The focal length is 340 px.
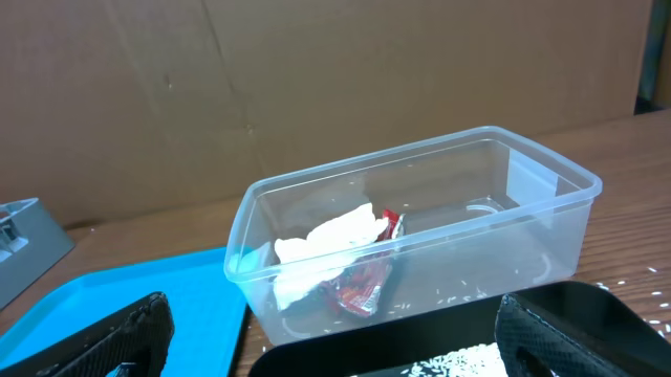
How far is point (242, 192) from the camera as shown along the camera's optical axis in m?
0.660

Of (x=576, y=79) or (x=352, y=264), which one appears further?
(x=576, y=79)

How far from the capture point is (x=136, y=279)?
0.474 m

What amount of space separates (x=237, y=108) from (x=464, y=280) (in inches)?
17.95

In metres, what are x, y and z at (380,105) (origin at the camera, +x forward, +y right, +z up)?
(0.579, 0.081, 0.140)

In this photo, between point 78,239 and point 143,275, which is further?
point 78,239

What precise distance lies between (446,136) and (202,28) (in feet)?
1.313

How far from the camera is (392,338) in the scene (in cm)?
26.3

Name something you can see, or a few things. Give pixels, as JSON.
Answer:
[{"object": "tub", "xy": [420, 226]}]

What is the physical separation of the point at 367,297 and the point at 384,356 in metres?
0.048

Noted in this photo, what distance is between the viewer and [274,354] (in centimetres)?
26.0

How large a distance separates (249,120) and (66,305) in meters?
0.374

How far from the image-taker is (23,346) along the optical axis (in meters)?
0.396

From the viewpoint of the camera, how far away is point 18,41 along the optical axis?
531 mm

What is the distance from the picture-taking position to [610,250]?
33.2cm

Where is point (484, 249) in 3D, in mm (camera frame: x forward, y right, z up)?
(274, 123, -51)

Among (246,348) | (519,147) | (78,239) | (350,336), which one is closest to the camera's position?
(350,336)

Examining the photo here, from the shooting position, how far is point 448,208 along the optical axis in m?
0.448
